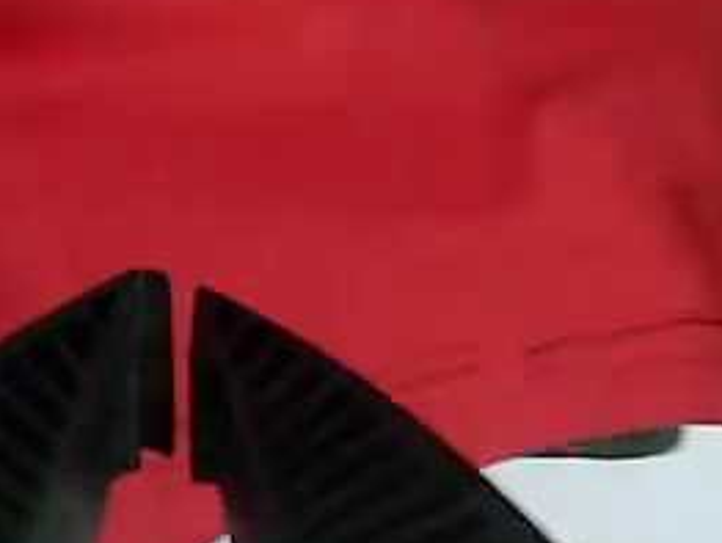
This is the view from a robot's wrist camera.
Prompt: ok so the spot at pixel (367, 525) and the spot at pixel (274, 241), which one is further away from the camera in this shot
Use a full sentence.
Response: From the camera's viewpoint, the farther of the spot at pixel (367, 525) and the spot at pixel (274, 241) is the spot at pixel (274, 241).

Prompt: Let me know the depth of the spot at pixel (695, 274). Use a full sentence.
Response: From the viewpoint of this photo, the spot at pixel (695, 274) is 19.2 centimeters away.

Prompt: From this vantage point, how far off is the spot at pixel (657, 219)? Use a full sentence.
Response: From the look of it, the spot at pixel (657, 219) is 18.9 centimeters from the camera.

